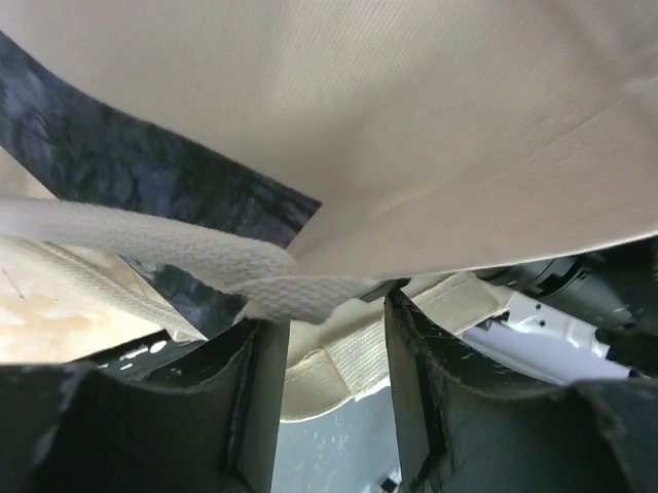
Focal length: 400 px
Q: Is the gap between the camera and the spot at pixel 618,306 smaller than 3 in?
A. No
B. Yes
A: A. No
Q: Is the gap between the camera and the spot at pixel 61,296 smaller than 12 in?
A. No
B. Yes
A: B. Yes
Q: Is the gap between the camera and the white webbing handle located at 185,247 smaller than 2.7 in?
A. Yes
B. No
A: B. No
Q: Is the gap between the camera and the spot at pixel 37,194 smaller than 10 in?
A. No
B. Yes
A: B. Yes
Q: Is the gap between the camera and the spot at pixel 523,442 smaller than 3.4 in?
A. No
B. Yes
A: B. Yes
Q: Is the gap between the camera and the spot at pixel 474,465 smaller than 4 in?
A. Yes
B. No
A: A. Yes
